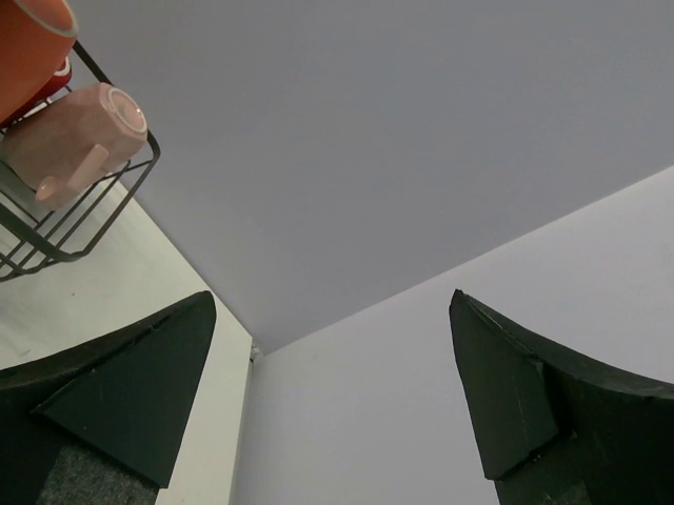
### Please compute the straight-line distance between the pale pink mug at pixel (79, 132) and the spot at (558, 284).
59.4 cm

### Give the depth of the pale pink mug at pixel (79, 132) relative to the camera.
37.5 cm

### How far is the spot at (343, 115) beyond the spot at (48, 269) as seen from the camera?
15.4 cm

